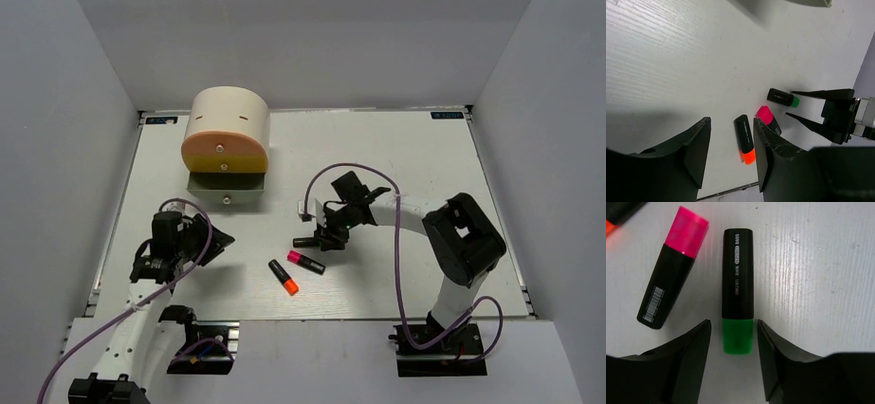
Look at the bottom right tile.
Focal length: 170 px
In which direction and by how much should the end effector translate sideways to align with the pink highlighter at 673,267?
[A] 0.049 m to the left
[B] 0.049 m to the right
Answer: A
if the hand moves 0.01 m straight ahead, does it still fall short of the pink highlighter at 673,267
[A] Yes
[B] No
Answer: A
